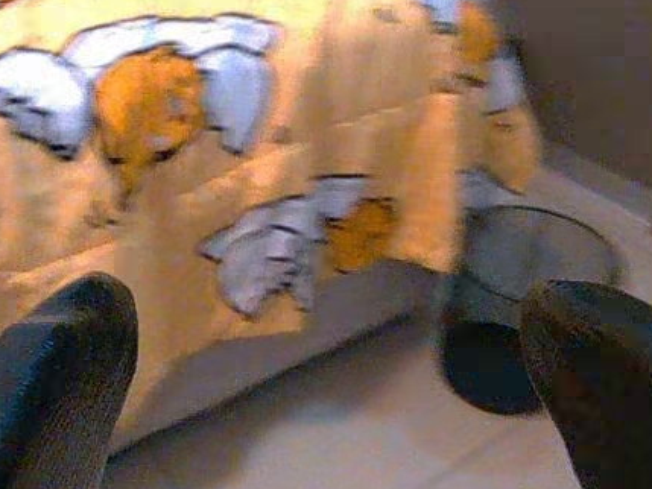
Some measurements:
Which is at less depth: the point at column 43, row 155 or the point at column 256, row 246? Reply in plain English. Of the point at column 43, row 155 and the point at column 256, row 246, the shallower in depth is the point at column 43, row 155.
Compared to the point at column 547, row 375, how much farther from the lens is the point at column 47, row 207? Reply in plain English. The point at column 47, row 207 sits deeper in the scene than the point at column 547, row 375, by 46.3 cm.
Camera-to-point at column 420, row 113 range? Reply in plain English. Seen from the camera, the point at column 420, row 113 lies at a depth of 79.8 cm.
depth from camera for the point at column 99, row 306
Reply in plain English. From where the picture was taken, the point at column 99, row 306 is about 8.8 cm away.
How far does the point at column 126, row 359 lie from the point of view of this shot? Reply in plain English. From where the picture was taken, the point at column 126, row 359 is about 9.9 cm away.
